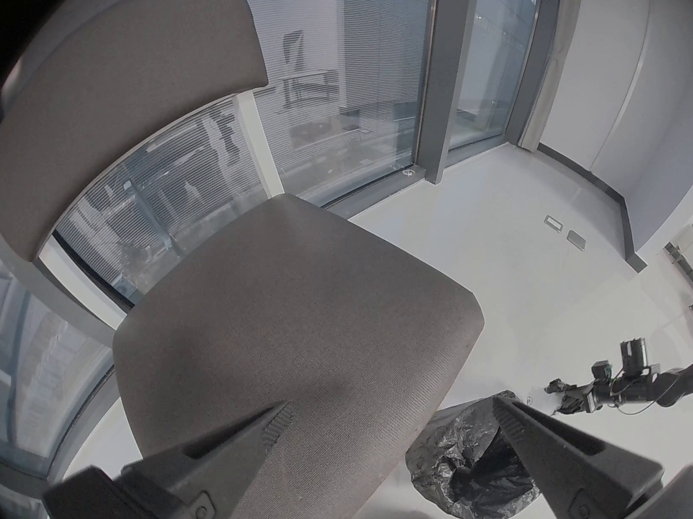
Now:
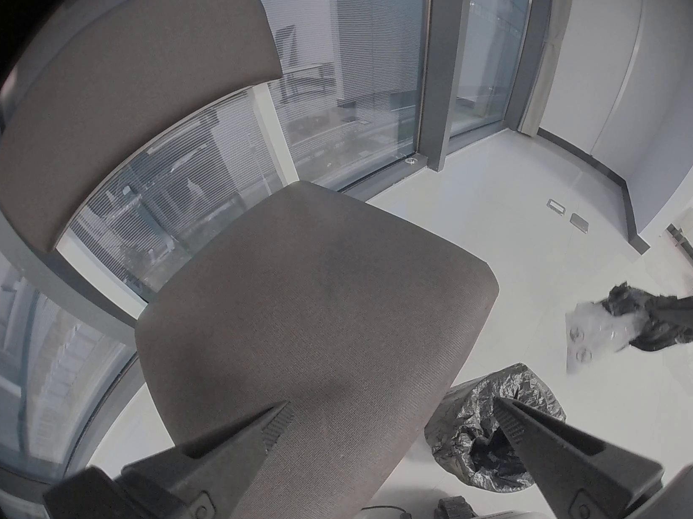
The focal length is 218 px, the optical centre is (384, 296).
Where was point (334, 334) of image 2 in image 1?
[301, 371]
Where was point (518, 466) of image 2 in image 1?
[501, 495]
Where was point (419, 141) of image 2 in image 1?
[417, 152]
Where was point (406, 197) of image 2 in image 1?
[402, 210]
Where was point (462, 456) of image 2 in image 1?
[441, 486]
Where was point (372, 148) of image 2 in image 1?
[373, 157]
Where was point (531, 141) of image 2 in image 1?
[531, 156]
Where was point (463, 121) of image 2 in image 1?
[464, 134]
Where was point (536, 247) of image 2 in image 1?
[531, 266]
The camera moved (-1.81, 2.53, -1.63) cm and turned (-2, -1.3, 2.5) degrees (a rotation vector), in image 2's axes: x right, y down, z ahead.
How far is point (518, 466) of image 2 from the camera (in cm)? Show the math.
Same point in image 1: (501, 495)
Lens distortion: too large to triangulate
Estimated depth ≈ 29.0 cm
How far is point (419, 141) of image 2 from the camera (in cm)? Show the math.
Same point in image 1: (417, 152)
Lens distortion: too large to triangulate
Estimated depth ≈ 103.3 cm
